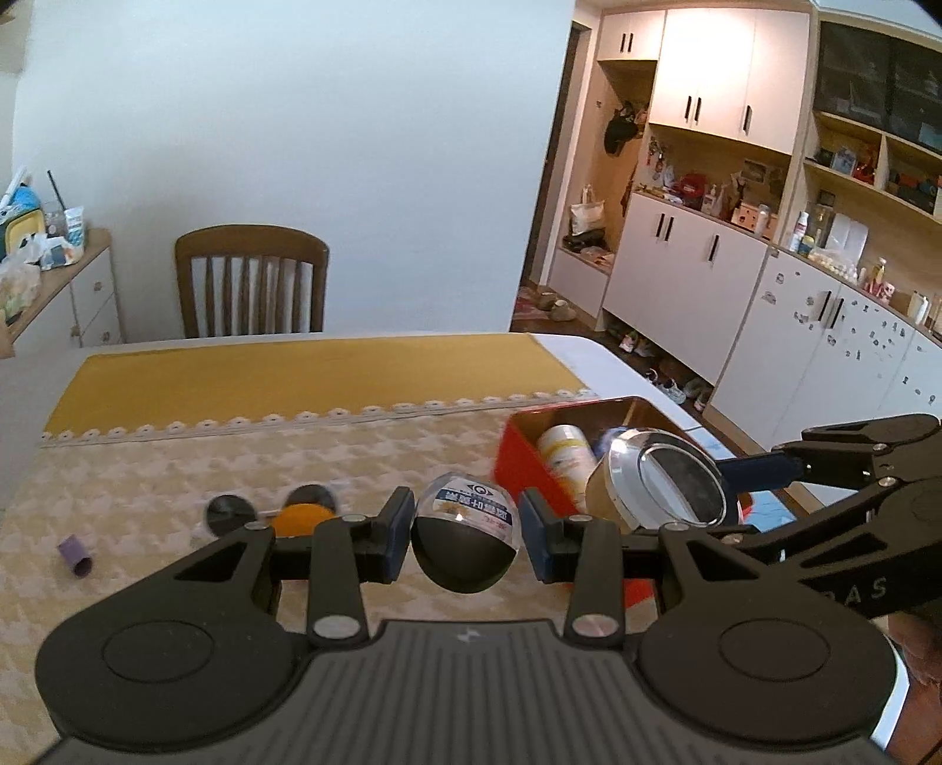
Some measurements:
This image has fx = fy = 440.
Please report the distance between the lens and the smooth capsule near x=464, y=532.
around 0.136 metres

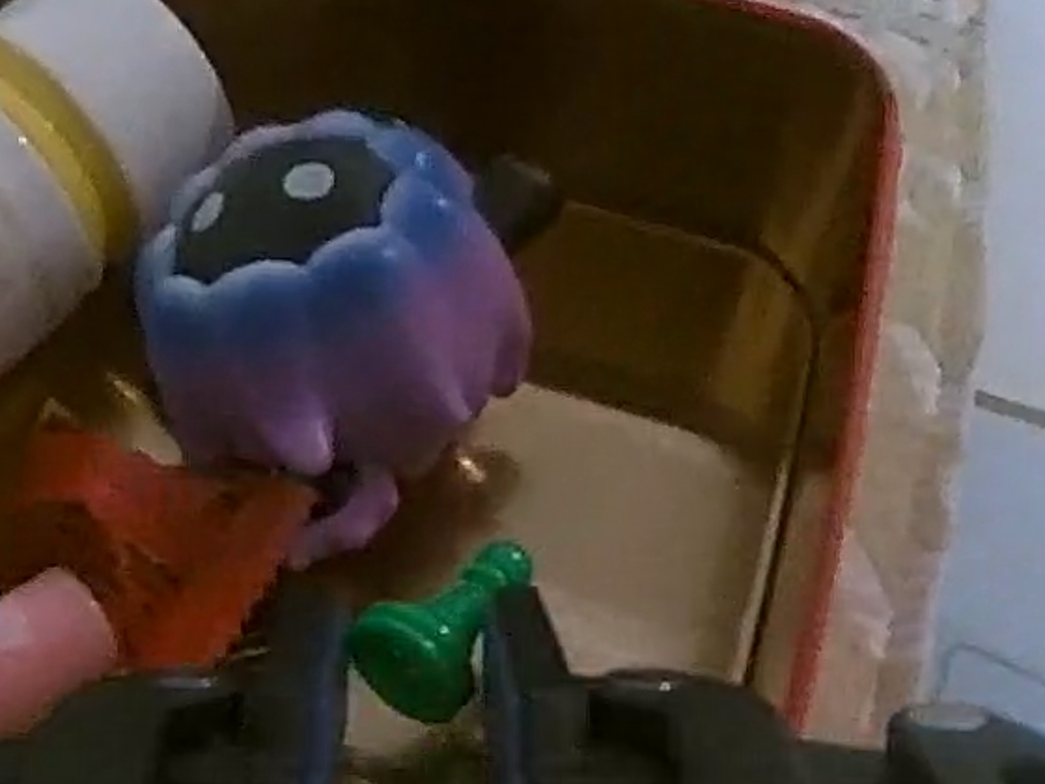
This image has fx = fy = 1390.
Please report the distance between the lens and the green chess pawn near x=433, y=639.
around 0.145 metres

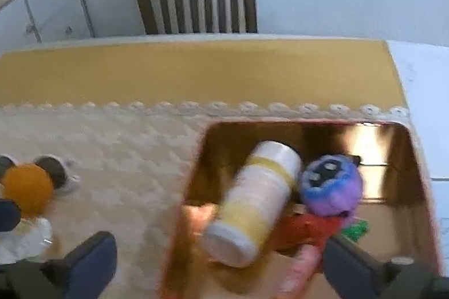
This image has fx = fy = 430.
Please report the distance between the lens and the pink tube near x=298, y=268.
around 0.296 metres

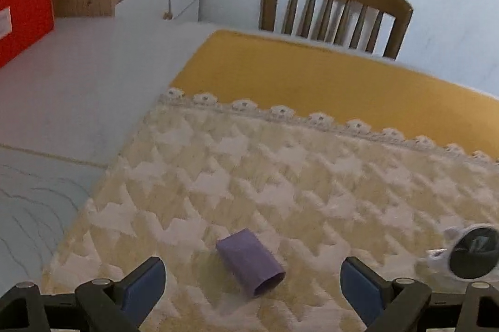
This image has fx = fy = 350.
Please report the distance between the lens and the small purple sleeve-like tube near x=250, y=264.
around 0.175 metres

